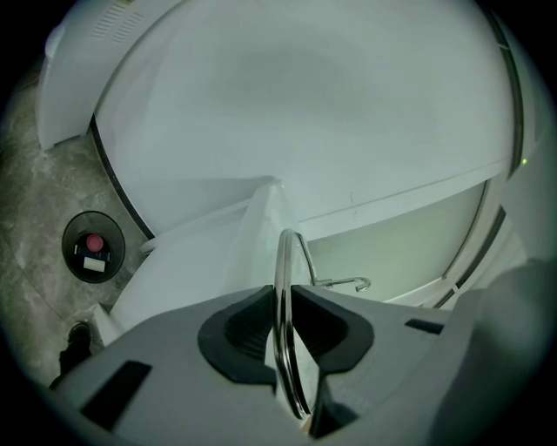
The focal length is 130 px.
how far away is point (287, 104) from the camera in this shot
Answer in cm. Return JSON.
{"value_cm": 25.9}
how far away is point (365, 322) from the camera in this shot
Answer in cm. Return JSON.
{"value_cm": 4.7}
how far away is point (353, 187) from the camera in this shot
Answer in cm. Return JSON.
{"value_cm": 36.7}
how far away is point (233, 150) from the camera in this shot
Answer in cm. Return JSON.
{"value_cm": 32.6}
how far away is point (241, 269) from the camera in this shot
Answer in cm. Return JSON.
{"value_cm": 14.8}
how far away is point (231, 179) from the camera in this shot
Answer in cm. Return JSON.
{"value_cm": 37.1}
